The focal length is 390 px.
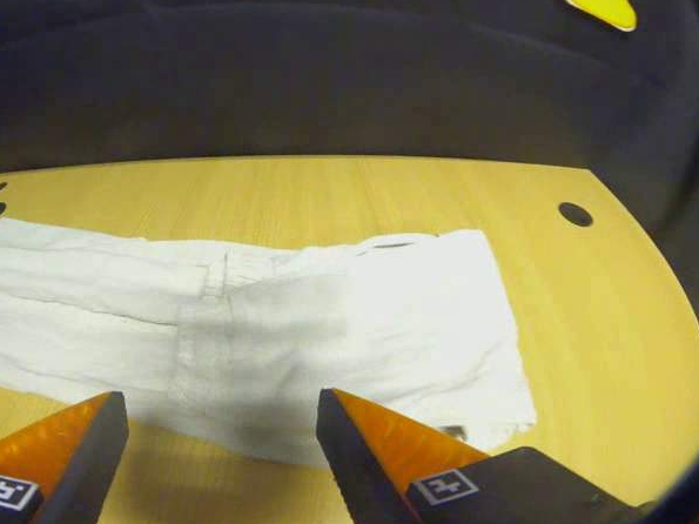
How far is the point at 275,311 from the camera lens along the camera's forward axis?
27.8 centimetres

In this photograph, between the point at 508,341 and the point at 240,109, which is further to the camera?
the point at 240,109

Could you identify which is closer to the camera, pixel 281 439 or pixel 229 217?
pixel 281 439

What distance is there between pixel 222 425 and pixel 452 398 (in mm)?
158

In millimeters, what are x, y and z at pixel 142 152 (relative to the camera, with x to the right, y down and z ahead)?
(-281, -177, 447)

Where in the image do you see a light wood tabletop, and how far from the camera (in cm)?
(284, 200), 43.0 cm

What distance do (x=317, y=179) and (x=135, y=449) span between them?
39.0cm

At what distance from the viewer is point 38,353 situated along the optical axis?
0.762ft

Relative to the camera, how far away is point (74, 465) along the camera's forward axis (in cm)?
7.1

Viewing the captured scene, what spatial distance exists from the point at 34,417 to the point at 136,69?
434 mm

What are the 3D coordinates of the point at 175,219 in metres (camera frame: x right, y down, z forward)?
(-0.195, -0.055, 0.391)

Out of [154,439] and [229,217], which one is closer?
[154,439]

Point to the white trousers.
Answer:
[215,322]

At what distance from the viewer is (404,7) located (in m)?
0.321

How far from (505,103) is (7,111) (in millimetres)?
697

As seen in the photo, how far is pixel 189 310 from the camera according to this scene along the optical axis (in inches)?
10.57

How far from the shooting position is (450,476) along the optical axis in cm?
8.4

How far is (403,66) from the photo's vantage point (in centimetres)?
38.8

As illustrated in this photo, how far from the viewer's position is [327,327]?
27.3 centimetres
